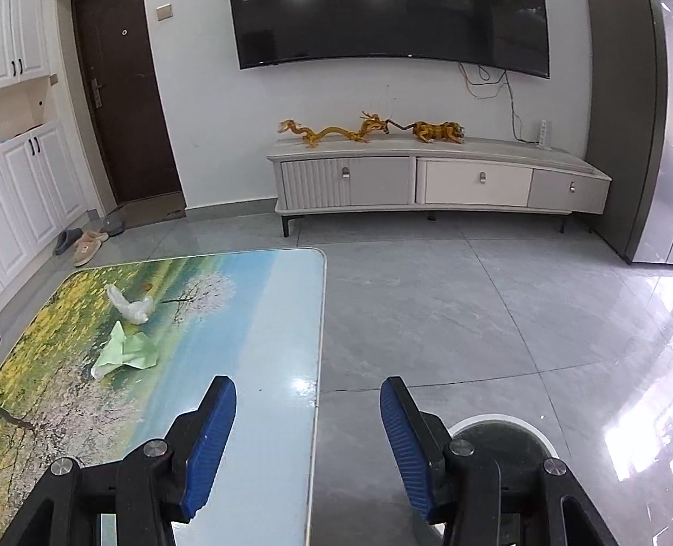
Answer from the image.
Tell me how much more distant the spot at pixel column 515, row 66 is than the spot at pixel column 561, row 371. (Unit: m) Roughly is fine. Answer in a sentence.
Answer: My estimate is 0.43m.
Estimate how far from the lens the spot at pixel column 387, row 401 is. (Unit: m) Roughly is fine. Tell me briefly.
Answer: Looks like 0.11m.
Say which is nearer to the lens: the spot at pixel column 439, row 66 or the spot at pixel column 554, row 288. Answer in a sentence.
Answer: I'd say the spot at pixel column 554, row 288.
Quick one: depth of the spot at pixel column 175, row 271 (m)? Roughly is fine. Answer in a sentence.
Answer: Its depth is about 0.54m.
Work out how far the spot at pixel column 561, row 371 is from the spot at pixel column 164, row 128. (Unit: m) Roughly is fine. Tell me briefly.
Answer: ~2.71m
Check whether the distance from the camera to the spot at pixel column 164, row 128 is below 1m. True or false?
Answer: false
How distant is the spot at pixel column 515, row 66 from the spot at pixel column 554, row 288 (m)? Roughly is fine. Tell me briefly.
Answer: About 1.12m.
